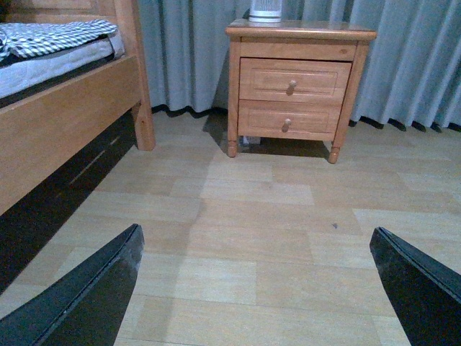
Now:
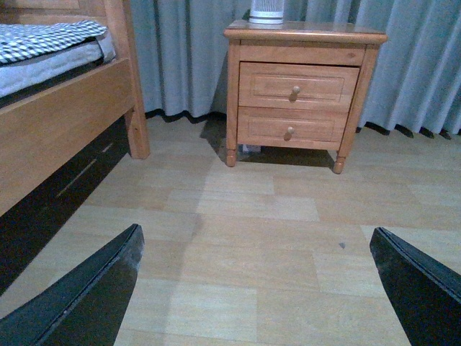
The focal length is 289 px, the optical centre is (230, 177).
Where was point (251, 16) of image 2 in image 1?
[250, 16]
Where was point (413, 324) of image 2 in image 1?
on the gripper
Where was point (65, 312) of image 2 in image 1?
on the gripper
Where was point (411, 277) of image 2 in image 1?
on the gripper
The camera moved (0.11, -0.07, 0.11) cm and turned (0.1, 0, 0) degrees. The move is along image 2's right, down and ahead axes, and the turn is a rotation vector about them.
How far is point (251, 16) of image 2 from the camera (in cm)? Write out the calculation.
Same point in image 1: (250, 16)
Lens distortion: small
Without the rotation = (250, 16) rotated by (-0.1, 0, 0) degrees = (250, 17)
Parallax in x = 250 − 251 = -1 px, too small to triangulate
Estimated depth ≈ 94.5 cm
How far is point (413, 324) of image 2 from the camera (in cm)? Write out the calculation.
Same point in image 1: it moves with the camera, so can't triangulate
Estimated depth ≈ 8.1 cm
